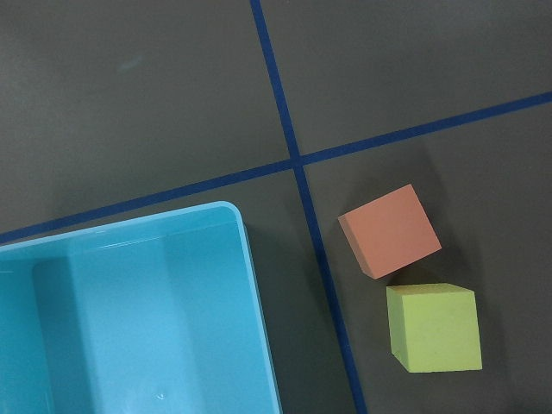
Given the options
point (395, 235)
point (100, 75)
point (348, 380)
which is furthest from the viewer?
point (100, 75)

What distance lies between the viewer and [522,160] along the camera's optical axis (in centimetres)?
39.5

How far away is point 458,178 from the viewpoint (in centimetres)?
39.6

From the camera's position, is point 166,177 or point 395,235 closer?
point 395,235

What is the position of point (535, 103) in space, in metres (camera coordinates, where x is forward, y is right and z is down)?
(0.399, 0.259, -0.106)

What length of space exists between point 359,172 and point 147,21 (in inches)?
10.69

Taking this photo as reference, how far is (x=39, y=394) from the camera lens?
1.254 feet

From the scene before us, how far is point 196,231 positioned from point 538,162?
34.6 centimetres

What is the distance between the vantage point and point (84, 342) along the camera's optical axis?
1.303ft

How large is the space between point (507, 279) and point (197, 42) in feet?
1.282

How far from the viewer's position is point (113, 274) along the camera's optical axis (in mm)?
400

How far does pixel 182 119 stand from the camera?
411mm

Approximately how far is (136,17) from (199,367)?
0.365 m

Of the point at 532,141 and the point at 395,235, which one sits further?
the point at 532,141

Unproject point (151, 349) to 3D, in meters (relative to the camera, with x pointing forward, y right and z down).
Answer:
(0.394, -0.123, 0.139)

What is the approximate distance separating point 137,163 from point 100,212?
0.063 meters

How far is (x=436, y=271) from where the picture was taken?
1.284 ft

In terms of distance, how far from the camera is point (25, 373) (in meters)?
0.373

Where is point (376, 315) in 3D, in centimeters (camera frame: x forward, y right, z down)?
(39.1, 9.8, 10.4)

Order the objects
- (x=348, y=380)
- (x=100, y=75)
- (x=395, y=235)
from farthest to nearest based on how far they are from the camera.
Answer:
(x=100, y=75)
(x=348, y=380)
(x=395, y=235)

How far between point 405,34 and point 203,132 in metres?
0.229

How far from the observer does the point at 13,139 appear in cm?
41.7
